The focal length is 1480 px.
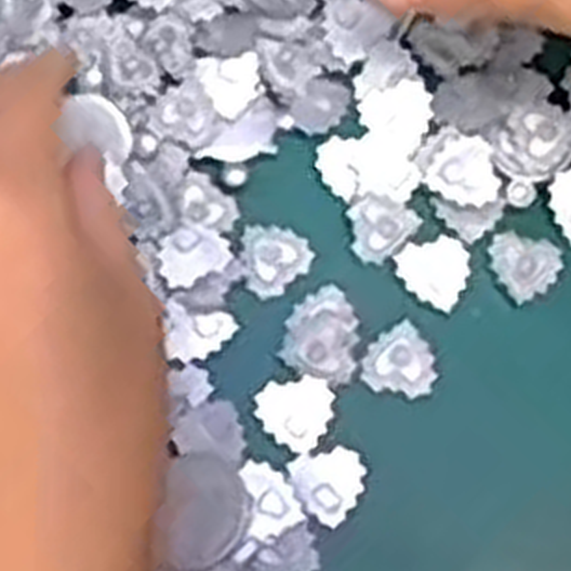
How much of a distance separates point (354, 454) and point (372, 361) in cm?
2.6

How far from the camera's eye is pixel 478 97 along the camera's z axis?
422 millimetres

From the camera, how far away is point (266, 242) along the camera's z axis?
412 millimetres

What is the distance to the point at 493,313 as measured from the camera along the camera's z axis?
41.2 cm

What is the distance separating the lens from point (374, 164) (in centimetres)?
41.7

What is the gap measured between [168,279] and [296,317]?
0.120 ft

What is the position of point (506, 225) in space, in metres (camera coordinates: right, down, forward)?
(0.062, -0.017, 0.418)

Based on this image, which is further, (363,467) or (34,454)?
(363,467)

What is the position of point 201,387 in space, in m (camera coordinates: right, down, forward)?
(-0.022, 0.027, 0.400)

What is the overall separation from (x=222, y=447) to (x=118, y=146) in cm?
8.7

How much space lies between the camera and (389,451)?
1.314 ft

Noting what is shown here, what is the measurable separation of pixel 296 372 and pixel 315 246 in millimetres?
36

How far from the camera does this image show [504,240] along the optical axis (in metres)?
0.416

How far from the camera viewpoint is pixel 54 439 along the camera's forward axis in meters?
0.298

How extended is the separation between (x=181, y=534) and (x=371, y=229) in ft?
0.324

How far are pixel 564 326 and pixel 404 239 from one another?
1.97 inches

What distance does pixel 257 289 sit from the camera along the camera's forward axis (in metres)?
0.410

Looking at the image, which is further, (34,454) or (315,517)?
(315,517)

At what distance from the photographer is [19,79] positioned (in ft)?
1.120

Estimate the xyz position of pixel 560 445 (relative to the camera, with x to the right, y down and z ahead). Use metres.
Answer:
(0.074, 0.043, 0.406)
